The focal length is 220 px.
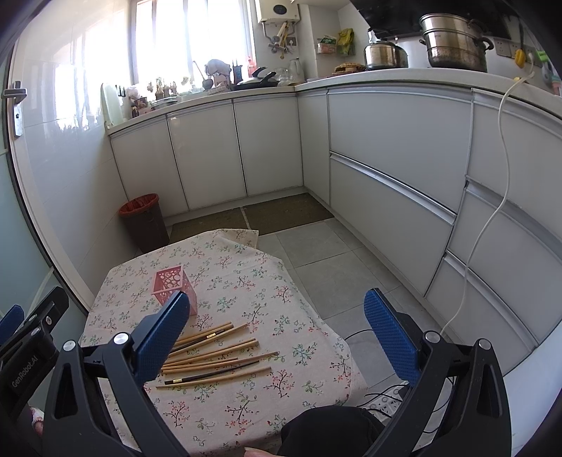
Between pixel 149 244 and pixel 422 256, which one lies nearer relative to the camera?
pixel 422 256

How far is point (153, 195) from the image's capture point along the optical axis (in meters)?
1.143

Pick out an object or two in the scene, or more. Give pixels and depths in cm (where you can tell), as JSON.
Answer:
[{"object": "white cable", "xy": [508, 168]}, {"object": "pink holder", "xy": [172, 287]}, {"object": "small table", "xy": [245, 274], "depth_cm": 56.4}]

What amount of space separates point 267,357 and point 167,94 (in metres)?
1.938

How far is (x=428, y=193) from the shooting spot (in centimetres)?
51.1

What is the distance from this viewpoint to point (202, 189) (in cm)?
132.3

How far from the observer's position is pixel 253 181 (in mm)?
1401

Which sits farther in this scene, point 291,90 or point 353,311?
point 291,90

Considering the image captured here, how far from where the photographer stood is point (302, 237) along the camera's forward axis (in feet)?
3.733

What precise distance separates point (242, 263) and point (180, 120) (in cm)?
98.8

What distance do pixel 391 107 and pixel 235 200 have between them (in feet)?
3.725

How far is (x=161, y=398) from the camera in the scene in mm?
276

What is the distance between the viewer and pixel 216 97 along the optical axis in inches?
40.98

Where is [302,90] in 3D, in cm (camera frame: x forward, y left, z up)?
(104.9, -14.8, 81.5)

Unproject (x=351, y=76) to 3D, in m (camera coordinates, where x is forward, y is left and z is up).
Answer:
(0.623, -0.278, 0.581)

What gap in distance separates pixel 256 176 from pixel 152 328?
137.7 cm

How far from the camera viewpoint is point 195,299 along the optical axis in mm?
485

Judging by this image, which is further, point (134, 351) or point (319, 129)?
point (319, 129)
